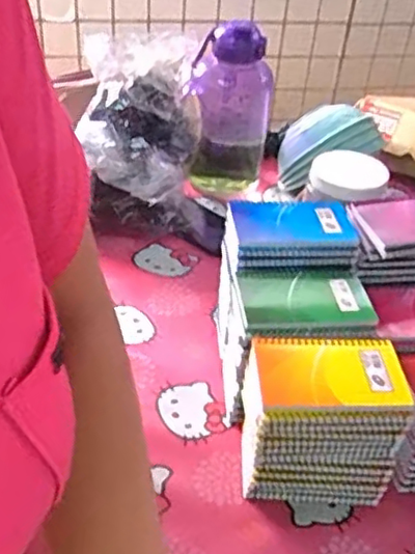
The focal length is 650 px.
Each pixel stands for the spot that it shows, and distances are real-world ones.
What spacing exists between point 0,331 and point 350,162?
2.211 ft

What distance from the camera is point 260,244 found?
704 millimetres

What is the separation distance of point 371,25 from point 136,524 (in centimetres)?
97.7

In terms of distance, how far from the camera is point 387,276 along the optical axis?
722 mm

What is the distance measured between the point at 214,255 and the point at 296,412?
408 mm

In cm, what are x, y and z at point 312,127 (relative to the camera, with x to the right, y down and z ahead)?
(15.4, -21.7, 98.2)

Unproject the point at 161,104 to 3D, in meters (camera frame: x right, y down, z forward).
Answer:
(-0.063, -0.231, 0.904)

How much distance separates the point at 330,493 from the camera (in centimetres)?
61.1

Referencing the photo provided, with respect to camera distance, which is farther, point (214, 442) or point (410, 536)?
point (214, 442)

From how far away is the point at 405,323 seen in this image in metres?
0.692

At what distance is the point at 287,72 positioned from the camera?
1140 millimetres

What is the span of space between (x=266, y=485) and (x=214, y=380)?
0.156 m

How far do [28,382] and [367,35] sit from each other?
104.8 cm

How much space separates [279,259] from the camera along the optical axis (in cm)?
69.2

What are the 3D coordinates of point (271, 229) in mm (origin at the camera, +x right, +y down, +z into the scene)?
(69, -50, 717)

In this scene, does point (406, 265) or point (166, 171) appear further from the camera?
point (166, 171)

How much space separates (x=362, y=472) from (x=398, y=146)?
620mm

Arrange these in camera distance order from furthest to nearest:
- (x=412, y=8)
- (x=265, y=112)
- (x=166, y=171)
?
(x=412, y=8) > (x=265, y=112) > (x=166, y=171)

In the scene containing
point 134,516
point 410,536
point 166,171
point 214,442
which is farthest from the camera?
point 166,171

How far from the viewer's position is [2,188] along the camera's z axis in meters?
0.213

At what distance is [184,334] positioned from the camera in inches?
31.42

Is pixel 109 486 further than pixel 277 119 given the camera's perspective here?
No

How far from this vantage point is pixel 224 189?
42.28 inches
